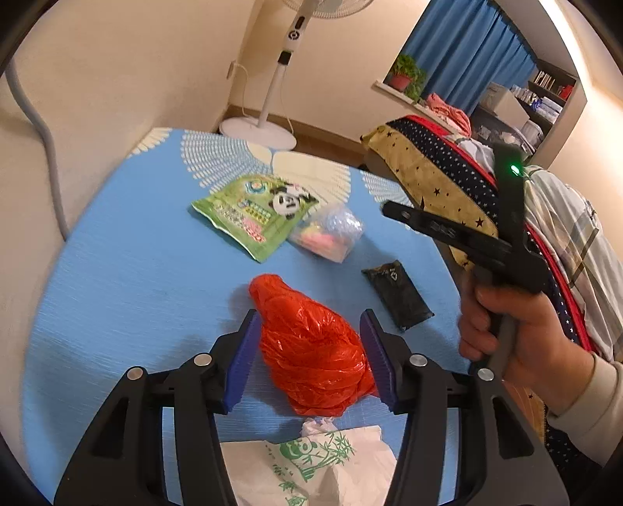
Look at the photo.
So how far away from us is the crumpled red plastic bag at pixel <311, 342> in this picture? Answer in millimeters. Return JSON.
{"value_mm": 131}

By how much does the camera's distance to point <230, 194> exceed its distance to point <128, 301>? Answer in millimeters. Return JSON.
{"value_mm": 120}

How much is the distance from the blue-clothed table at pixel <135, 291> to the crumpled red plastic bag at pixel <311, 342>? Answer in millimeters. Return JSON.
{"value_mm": 138}

